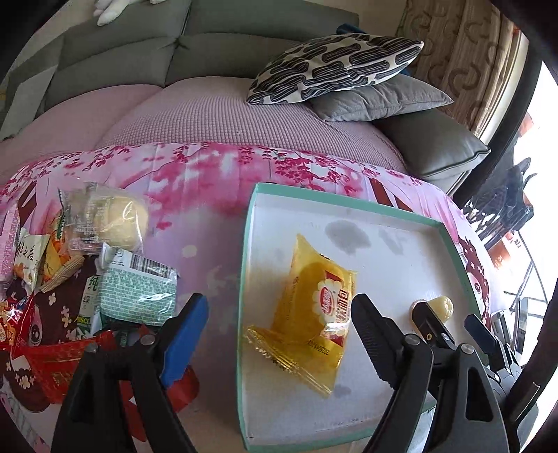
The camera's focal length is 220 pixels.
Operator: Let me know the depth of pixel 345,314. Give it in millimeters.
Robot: 131 millimetres
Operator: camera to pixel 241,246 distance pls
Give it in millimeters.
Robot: 200 millimetres
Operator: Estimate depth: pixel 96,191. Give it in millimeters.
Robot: 126 millimetres
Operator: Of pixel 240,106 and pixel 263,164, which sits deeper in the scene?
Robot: Pixel 240,106
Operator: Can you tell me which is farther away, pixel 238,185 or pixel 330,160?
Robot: Pixel 330,160
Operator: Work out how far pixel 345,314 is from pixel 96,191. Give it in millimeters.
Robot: 214 millimetres
